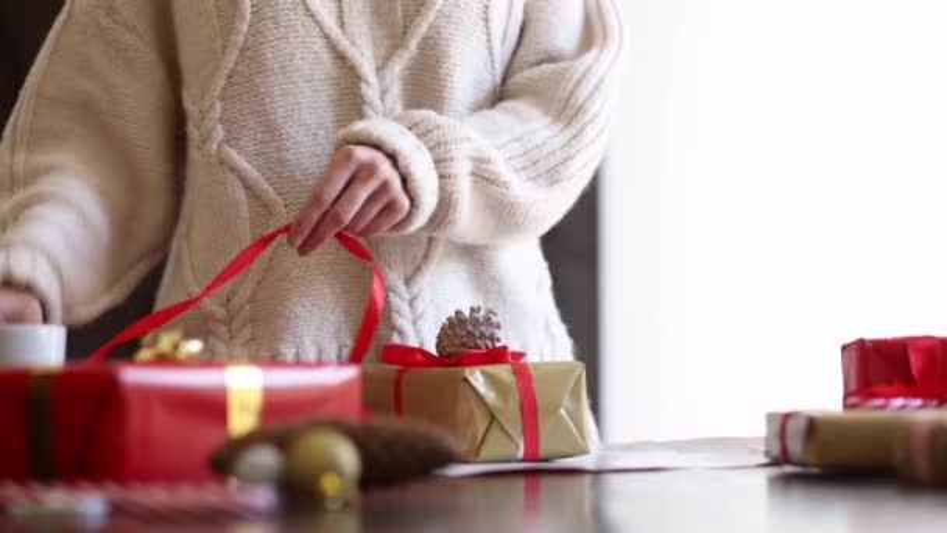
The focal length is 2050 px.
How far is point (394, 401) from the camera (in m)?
1.595
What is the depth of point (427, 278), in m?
2.015
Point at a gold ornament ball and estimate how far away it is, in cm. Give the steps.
Position in the image: (323, 466)
Opposite edges: (290, 444), (357, 487)
Size in the image = √((357 - 290)² + (487 - 444)²) = 80 px
True size ≈ 4.6 cm
Distance = focal length · true size / size in the image = 2050 · 4.6 / 80 = 117.9 cm
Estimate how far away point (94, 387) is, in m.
1.206
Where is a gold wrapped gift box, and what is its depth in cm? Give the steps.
Position in the image: (488, 405)
Opposite edges: (363, 388), (589, 420)
Size in the image = √((589 - 363)² + (420 - 388)²) = 228 px
True size ≈ 17.7 cm
Distance = focal length · true size / size in the image = 2050 · 17.7 / 228 = 159.1 cm
